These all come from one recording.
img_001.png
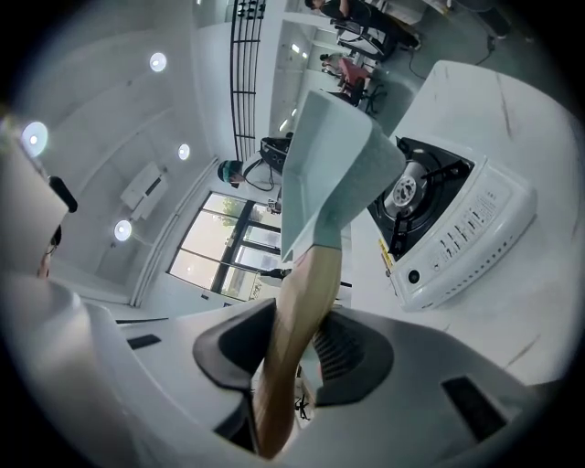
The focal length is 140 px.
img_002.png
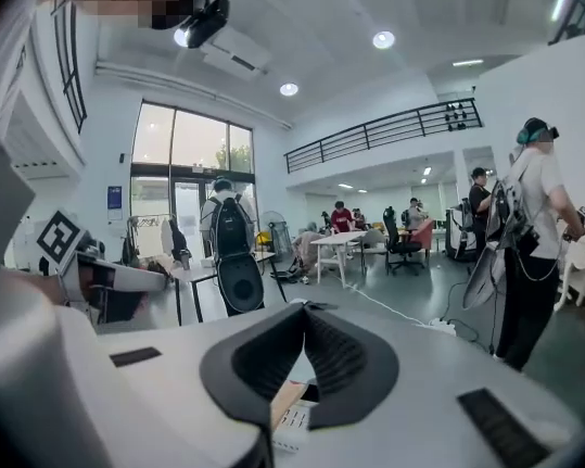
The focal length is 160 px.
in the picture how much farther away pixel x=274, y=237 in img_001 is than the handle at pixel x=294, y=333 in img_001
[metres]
~4.59 m
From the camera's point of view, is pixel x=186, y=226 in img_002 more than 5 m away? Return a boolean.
false
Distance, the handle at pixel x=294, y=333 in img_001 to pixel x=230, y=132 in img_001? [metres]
~5.56 m
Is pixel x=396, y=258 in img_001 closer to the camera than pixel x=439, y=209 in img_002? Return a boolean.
true
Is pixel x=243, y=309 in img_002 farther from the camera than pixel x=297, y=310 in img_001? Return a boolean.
true
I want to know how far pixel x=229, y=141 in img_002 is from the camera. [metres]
~4.36 m
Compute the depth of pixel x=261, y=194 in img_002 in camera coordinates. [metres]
~4.87 m
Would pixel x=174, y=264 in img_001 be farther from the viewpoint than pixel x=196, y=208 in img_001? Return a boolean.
false
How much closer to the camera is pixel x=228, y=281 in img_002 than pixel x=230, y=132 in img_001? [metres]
2.56 m
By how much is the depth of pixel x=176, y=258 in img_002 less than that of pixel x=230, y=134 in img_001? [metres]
0.82 m
